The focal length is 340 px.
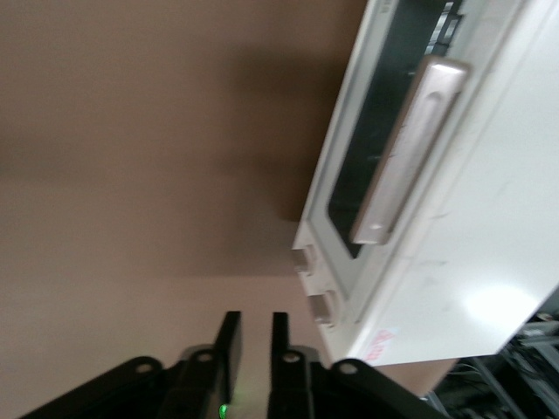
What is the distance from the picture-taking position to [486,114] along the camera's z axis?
0.19 metres

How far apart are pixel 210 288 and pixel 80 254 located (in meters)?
0.18

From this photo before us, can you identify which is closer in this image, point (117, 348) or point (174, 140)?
point (174, 140)

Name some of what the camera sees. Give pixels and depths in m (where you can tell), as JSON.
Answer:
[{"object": "silvery bar handle", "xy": [406, 147], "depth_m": 0.214}, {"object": "oven door", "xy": [367, 175]}]

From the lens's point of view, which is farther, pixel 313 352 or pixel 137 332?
pixel 137 332

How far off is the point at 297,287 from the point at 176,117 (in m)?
0.33

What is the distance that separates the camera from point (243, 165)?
403 mm

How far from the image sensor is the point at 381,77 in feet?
0.96

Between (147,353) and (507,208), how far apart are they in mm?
548

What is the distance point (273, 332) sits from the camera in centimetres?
12.8

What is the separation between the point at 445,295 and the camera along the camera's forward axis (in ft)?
0.94

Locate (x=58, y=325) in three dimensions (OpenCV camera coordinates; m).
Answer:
(-0.316, 0.162, 0.468)

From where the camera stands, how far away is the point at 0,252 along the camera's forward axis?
1.268 ft

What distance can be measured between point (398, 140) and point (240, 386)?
0.63 meters

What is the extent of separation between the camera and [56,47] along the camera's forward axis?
29.2 cm

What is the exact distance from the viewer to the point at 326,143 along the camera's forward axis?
1.276ft

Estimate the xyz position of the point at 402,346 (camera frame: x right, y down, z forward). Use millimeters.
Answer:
(114, 132, 321)
